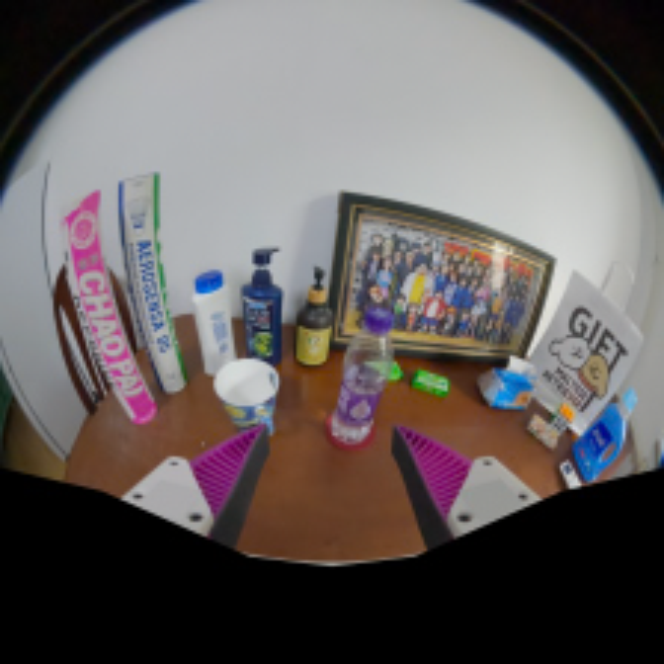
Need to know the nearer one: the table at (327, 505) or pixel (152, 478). Pixel (152, 478).
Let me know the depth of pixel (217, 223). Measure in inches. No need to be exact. 21in.
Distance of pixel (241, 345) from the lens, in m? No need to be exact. 0.57m.
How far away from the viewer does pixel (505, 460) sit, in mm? 376mm.
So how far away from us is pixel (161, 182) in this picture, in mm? 446mm.
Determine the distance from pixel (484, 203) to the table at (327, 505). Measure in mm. 706mm.
